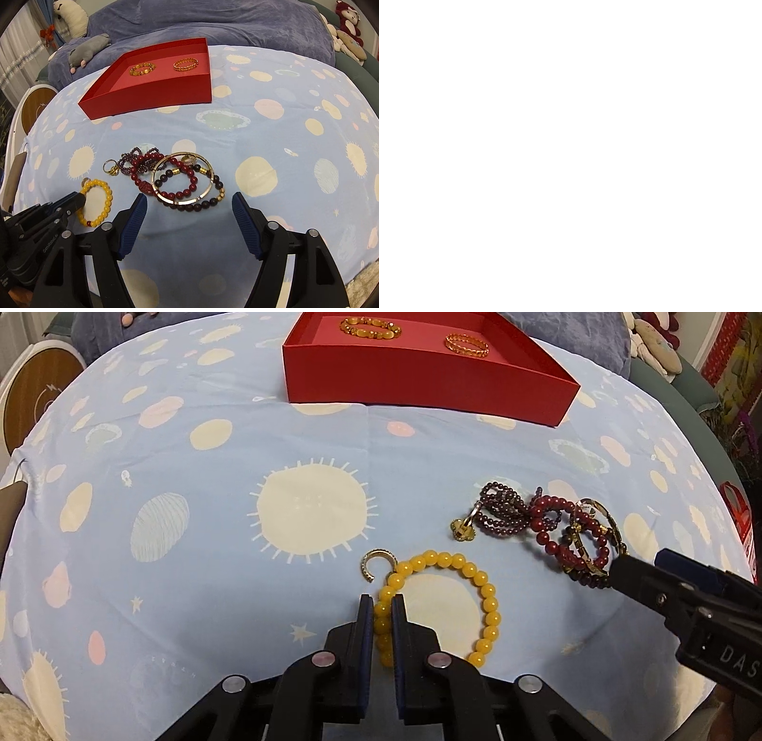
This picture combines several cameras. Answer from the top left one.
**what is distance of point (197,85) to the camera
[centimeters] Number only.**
19.2

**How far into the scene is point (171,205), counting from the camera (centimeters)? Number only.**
14.2

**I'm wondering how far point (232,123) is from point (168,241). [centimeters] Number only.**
15.9

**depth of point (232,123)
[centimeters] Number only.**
19.1

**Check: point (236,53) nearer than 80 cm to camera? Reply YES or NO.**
YES

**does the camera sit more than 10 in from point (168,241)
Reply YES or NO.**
NO

